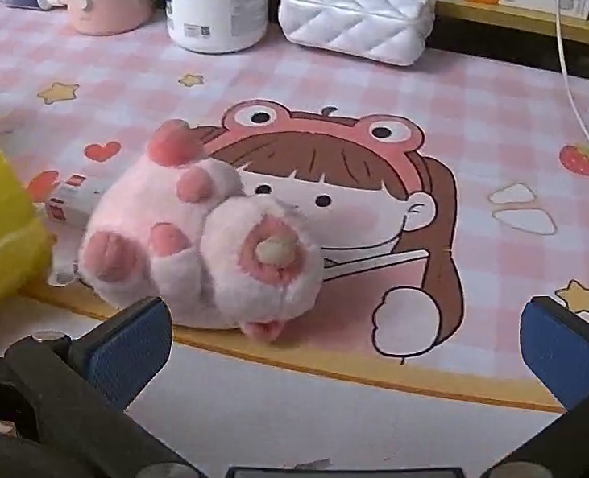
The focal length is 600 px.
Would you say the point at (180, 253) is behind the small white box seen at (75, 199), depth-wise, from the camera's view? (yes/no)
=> no
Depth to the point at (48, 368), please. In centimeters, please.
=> I'd say 8.4 cm.
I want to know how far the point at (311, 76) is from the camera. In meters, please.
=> I'd estimate 0.464 m.
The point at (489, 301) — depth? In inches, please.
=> Estimated at 11.6 in.
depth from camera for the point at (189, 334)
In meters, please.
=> Its depth is about 0.278 m.
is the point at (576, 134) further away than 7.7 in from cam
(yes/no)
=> yes
